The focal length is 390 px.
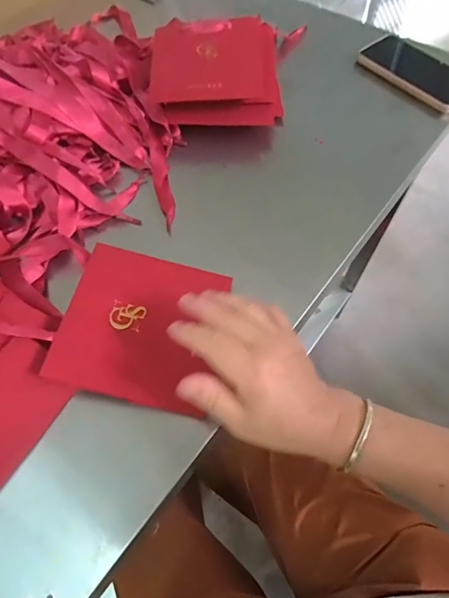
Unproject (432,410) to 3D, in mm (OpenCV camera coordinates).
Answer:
(619, 332, 1171)

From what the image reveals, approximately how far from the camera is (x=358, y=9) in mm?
1538

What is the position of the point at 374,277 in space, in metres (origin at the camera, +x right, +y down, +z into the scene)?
(0.485, -0.071, 1.276)

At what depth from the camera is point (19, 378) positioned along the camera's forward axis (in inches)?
13.08

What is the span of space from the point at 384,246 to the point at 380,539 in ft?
3.388

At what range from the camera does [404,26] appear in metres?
1.501

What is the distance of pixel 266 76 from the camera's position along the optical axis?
49.0 centimetres

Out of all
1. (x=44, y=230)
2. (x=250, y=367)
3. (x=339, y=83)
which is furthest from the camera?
(x=339, y=83)

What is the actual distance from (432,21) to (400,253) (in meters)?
0.906

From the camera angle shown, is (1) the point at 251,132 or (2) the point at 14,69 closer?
(2) the point at 14,69

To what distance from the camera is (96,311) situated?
357mm

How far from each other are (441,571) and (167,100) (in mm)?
604

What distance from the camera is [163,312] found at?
370 millimetres

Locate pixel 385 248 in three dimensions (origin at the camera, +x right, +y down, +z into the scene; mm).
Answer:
(527, -167, 1291)

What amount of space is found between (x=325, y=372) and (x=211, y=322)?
0.976 m

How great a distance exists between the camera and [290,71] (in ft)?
2.029

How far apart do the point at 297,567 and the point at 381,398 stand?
0.795 m

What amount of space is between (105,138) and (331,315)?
0.769 m

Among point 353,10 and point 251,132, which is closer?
point 251,132

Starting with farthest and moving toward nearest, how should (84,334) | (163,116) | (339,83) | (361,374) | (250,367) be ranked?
(361,374) > (339,83) > (163,116) > (84,334) > (250,367)

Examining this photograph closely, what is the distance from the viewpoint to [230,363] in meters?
0.276

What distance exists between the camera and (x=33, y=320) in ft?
1.171

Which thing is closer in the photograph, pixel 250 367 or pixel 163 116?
pixel 250 367
